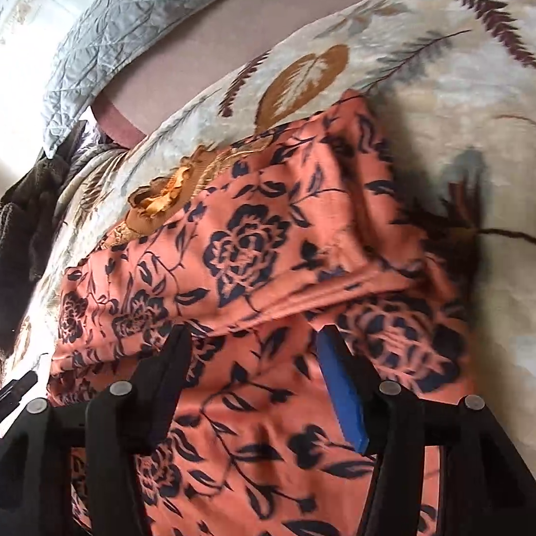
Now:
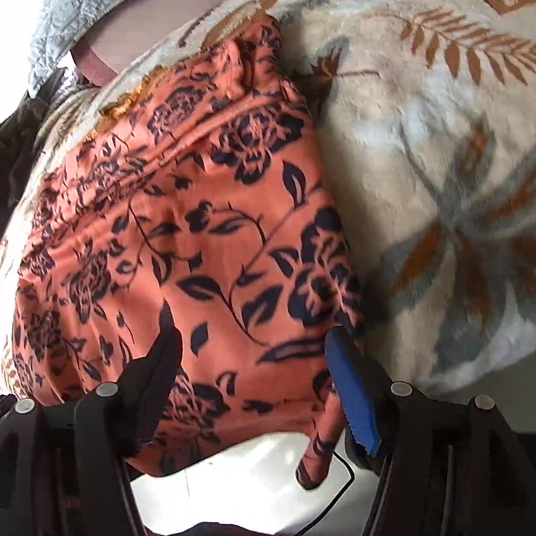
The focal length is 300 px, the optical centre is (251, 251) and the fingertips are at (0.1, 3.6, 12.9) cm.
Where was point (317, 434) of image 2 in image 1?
out of view
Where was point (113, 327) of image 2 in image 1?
[192, 528]
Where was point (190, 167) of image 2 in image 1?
[289, 374]
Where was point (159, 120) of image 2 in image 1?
[222, 257]
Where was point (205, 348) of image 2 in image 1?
out of view
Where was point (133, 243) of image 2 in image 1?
[214, 458]
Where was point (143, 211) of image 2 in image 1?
[224, 422]
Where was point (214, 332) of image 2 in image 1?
out of view
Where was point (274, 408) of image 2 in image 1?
out of view
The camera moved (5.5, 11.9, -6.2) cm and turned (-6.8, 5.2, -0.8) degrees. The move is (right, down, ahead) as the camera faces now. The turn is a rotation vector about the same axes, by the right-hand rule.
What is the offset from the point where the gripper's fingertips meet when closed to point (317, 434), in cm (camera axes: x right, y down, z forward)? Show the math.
In image 1: out of view, so can't triangulate
Depth by eye: about 14.3 cm
Right of the camera: about 3.7 cm
Down from the camera: about 10.3 cm
From the fingertips = (right, down, depth) - fingertips = (3.7, 10.3, 14.3) - (0.1, 3.6, 12.9) = (3.6, 6.7, 1.4) cm
Would closing now pinch that exact spot? no
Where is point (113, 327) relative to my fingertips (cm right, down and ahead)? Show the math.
In image 1: (192, 528)
Lens distortion: too large to triangulate
Depth by eye: about 22.4 cm
Right of the camera: about -11.4 cm
Down from the camera: about 6.4 cm
From the fingertips = (right, down, depth) - fingertips = (-11.4, 6.4, 22.4) - (0.1, 3.6, 12.9) = (-11.5, 2.8, 9.5) cm
Would closing now pinch that exact spot? no
